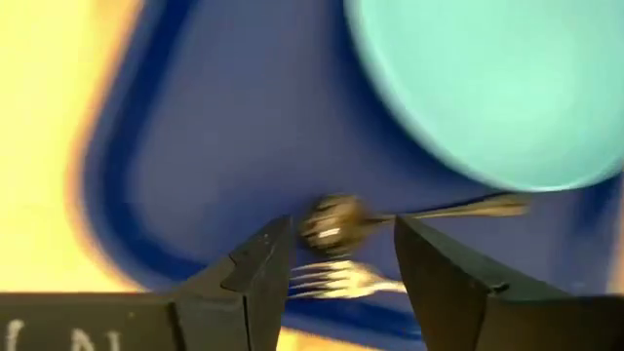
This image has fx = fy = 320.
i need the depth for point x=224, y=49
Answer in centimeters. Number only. 18.9
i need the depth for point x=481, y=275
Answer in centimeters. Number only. 6.3
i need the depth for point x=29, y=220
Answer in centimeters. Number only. 16.1
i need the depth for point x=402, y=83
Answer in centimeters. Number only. 20.5
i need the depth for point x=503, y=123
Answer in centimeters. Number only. 22.2
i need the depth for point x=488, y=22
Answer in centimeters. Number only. 22.5
